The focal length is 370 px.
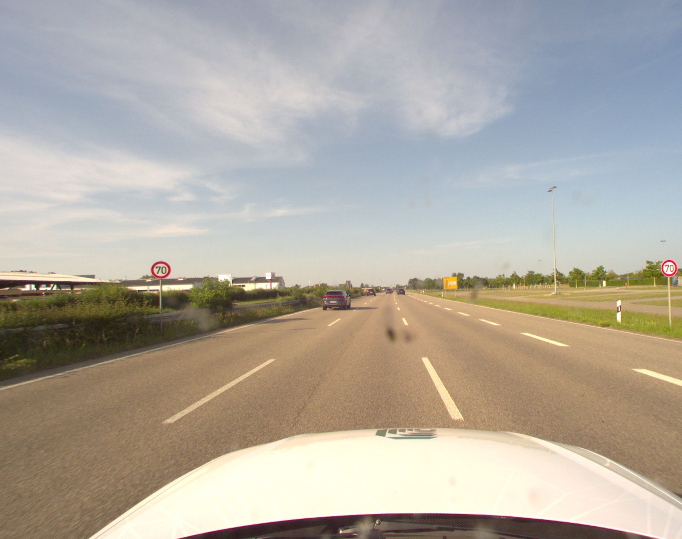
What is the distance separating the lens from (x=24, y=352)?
8.86 meters

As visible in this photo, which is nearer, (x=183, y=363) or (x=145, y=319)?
(x=183, y=363)

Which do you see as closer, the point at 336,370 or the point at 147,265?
the point at 336,370

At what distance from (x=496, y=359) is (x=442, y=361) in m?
1.18

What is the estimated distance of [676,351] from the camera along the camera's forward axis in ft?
24.6

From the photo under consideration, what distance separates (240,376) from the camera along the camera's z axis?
7.06 m

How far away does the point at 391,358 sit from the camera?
809cm

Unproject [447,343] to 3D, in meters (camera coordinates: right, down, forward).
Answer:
(3.02, 2.05, 9.90)

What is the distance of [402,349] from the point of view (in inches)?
367

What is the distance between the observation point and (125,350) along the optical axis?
1075cm

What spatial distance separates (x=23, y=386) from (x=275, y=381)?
4068mm

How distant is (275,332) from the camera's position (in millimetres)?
14416

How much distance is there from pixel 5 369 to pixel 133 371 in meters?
2.08

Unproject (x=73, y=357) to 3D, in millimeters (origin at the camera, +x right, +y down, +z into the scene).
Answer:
(-5785, 1965, 9227)

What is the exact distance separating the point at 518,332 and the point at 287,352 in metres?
7.80

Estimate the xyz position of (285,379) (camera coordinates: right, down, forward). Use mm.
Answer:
(-904, 1888, 6557)

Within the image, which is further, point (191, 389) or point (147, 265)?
point (147, 265)

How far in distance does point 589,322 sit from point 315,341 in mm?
11608

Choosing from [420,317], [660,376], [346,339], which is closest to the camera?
[660,376]

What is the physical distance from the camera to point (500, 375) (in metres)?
6.05

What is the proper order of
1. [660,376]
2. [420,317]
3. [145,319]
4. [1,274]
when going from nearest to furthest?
[660,376] < [145,319] < [420,317] < [1,274]

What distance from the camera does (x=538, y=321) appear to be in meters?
16.0

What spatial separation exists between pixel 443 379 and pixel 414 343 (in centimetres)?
421
